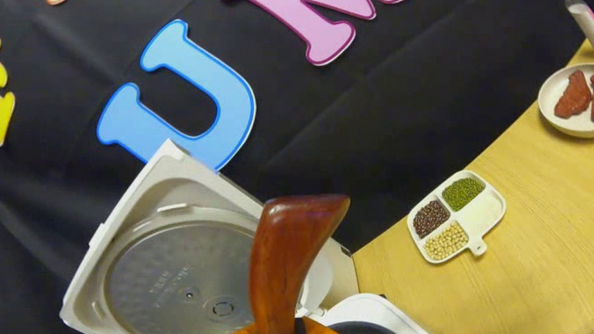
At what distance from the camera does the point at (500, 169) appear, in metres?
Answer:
0.408 metres
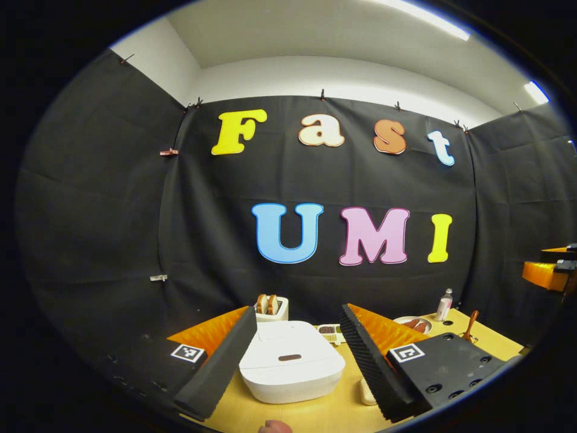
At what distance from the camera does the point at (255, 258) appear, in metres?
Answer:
0.890 metres
